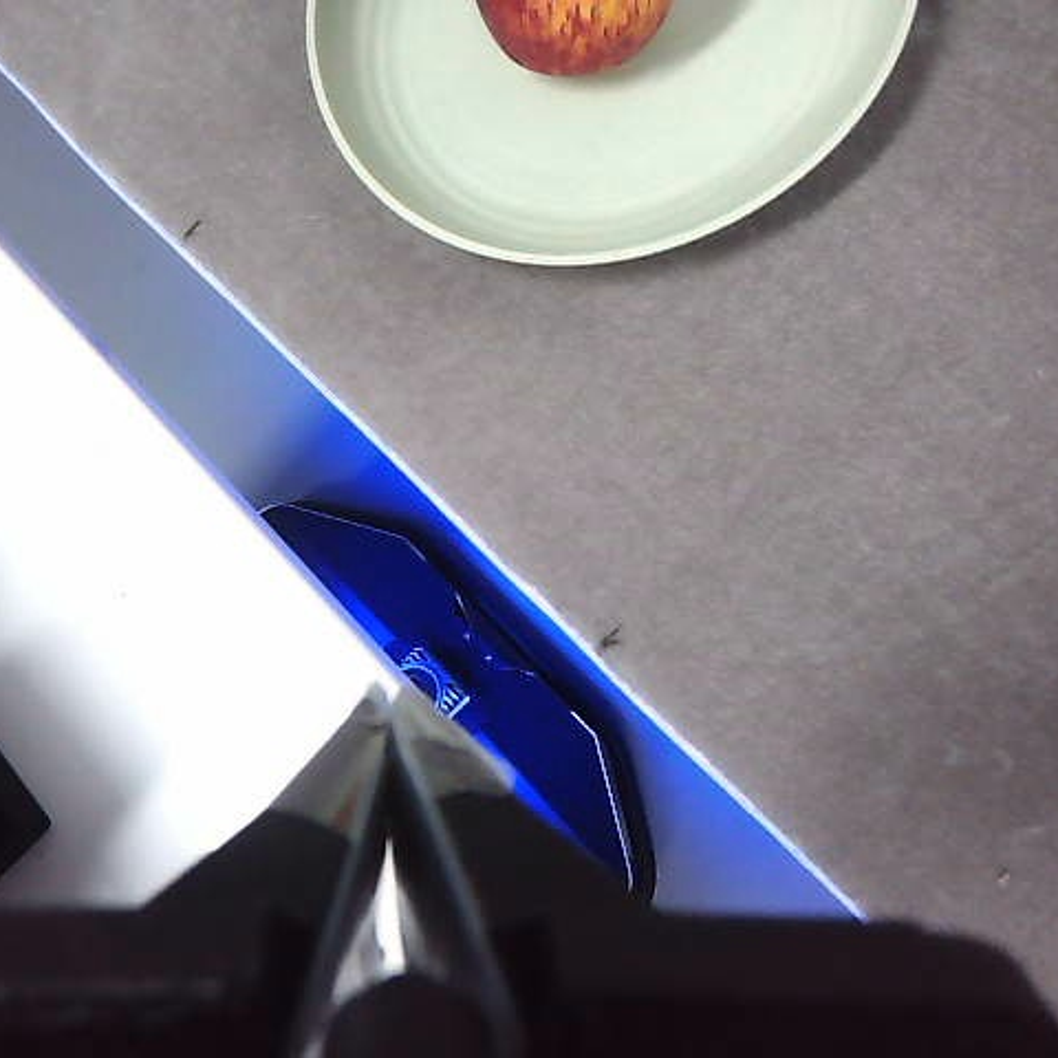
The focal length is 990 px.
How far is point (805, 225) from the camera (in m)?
0.325
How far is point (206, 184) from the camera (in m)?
0.382
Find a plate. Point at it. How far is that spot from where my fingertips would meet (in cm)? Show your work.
Where the fingertips would meet: pixel (391, 717), depth: about 13.4 cm
Plate: pixel (640, 155), depth: about 33.7 cm
Ahead = object depth - fingertip depth = 33.7 - 13.4 = 20.3 cm
Right of the fingertips: about 8.4 cm
Down from the fingertips: about -15.1 cm
Straight-line distance = sqrt(ahead^2 + right^2 + down^2) = sqrt(20.3^2 + 8.4^2 + (-15.1)^2) = 26.7 cm
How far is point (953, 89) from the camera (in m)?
0.319
